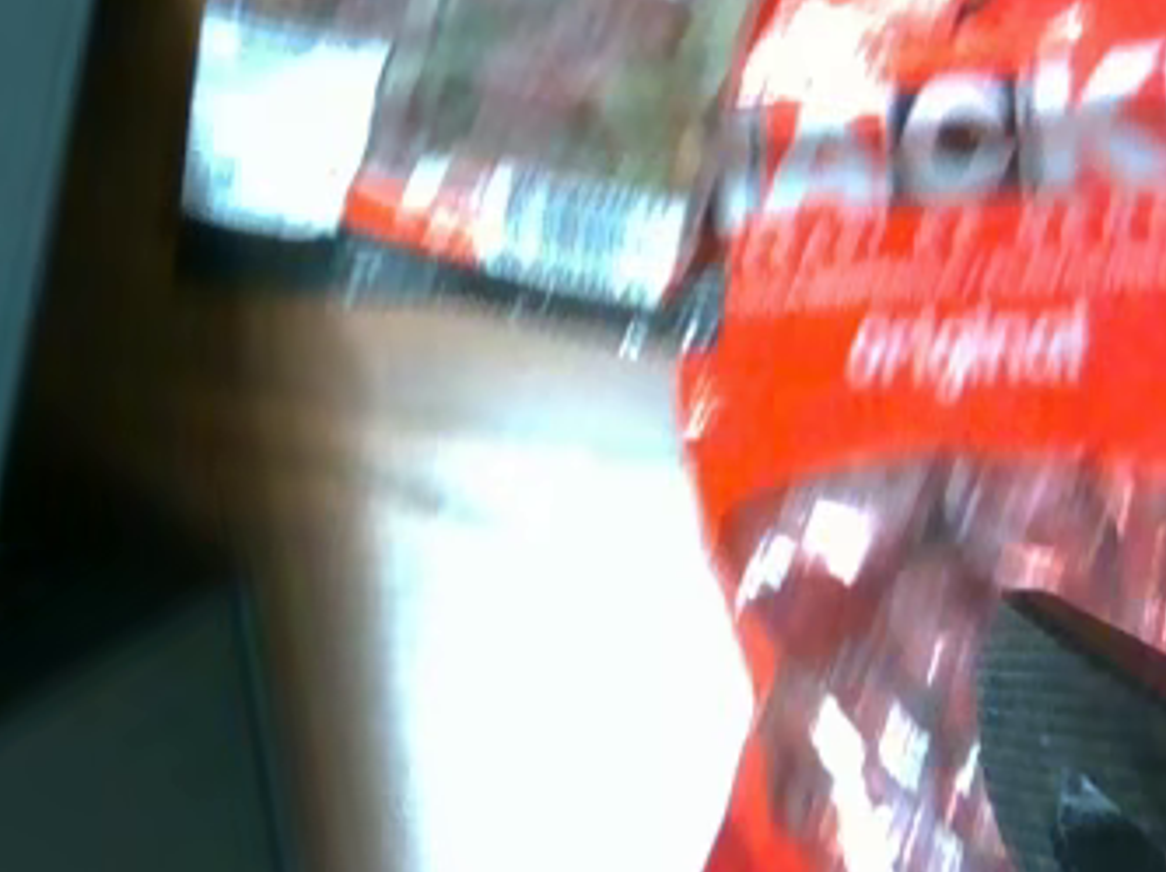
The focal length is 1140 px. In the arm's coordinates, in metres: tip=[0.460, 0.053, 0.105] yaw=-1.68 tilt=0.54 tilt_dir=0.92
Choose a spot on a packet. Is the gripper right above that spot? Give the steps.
Packet: at (1080, 376)
Where the gripper would land: (704, 415)
Error right in the image ≈ 0.050 m
Error up in the image ≈ 0.013 m
Image right, in the arm's axes = (cos(yaw), sin(yaw)) = (cos(-1.68), sin(-1.68)) = (-0.109, -0.994)
Image up, in the arm's axes = (-sin(yaw), cos(yaw)) = (0.994, -0.109)
Move = error right · image right + error up · image up = 0.050 · (-0.109, -0.994) + 0.013 · (0.994, -0.109) = (0.007, -0.051) m
Goal = tip + move = (0.460, 0.053) + (0.007, -0.051) = (0.467, 0.002) m
Length of the move = √(0.007² + (-0.051)²) = 0.051 m
Lined up (within 0.02 m)? 0.051 ≥ 0.02, so no
